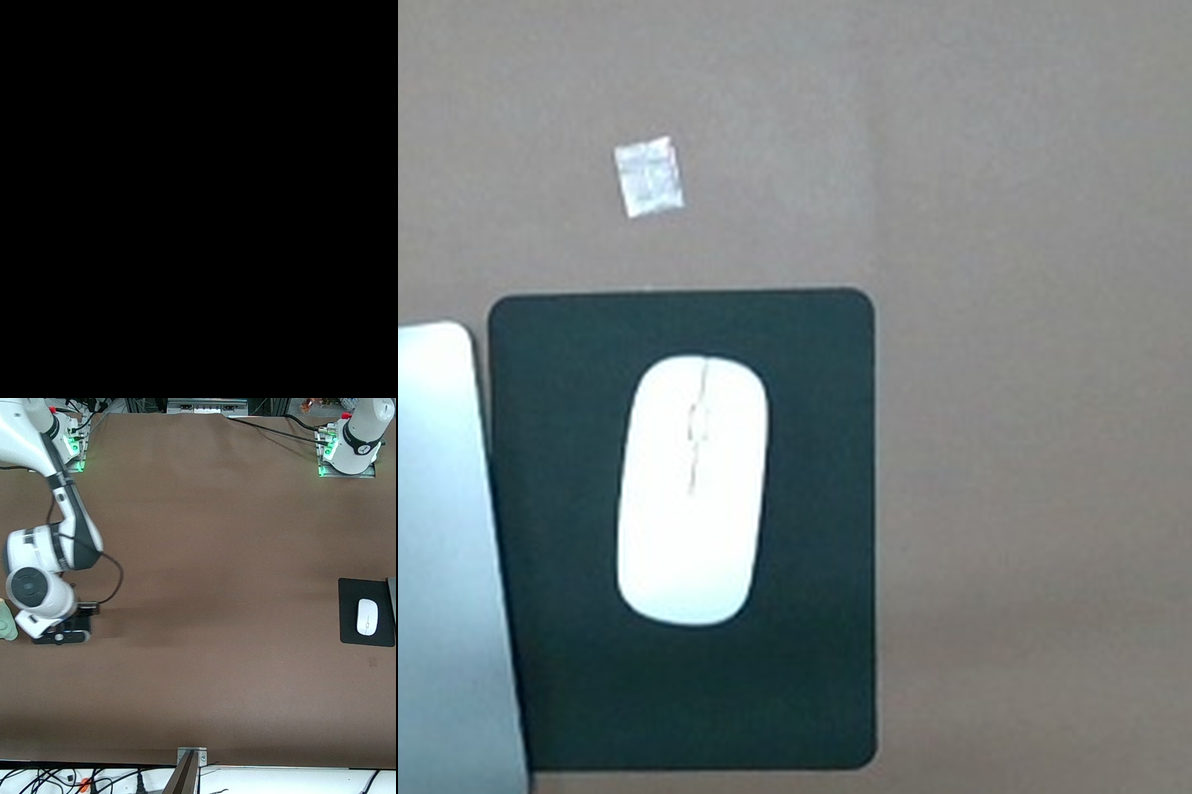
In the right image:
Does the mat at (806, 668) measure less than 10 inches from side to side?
Yes.
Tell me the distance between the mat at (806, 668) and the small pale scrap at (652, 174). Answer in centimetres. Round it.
~22 centimetres.
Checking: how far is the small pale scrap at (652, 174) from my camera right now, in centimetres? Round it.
~54 centimetres.
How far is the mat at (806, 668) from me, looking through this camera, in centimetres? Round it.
~56 centimetres.
